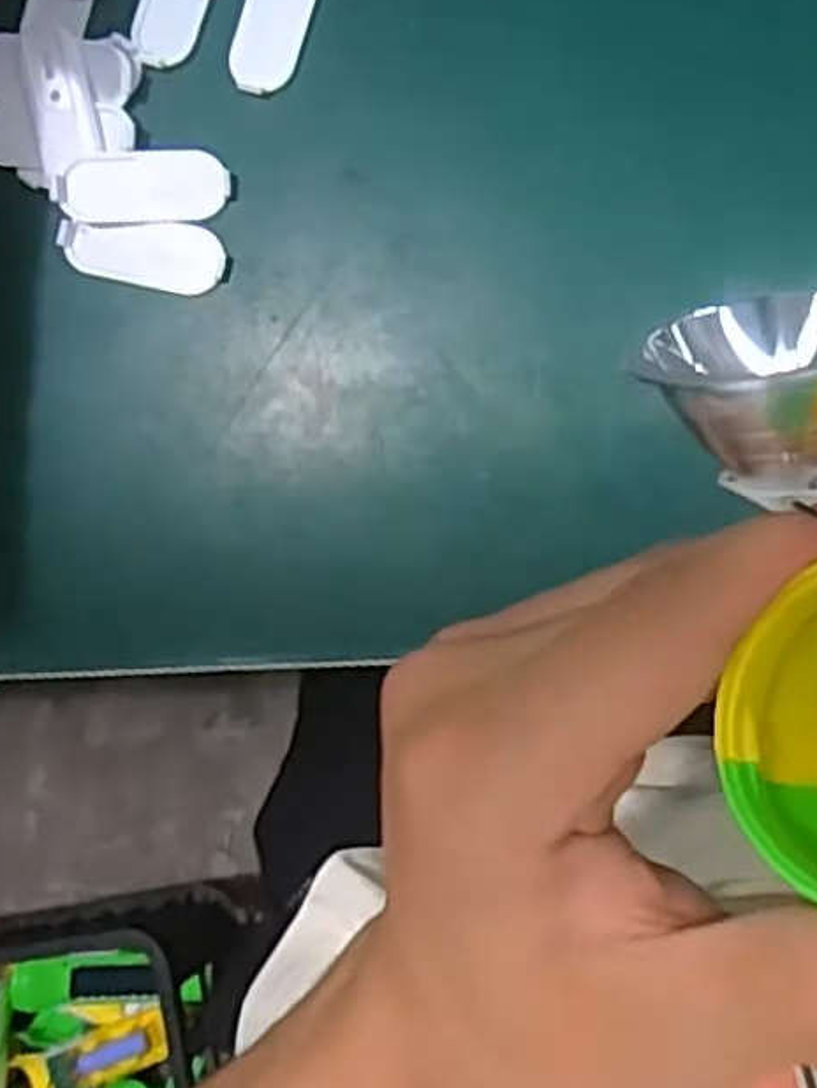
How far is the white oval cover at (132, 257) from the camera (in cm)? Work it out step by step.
Edge pixels: (63, 255), (227, 261)
True span ≈ 4.8 cm
Span in the image = √((227 - 63)² + (261 - 255)²) = 164 px
Focal length ≈ 1090 px
Depth = focal length × true span / span in the image = 1090 × 4.8 / 164 = 31.9 cm
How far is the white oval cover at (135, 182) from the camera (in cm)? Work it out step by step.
Edge pixels: (59, 190), (232, 184)
True span ≈ 5.0 cm
Span in the image = √((232 - 59)² + (190 - 184)²) = 173 px
Depth = focal length × true span / span in the image = 1090 × 5.0 / 173 = 31.5 cm
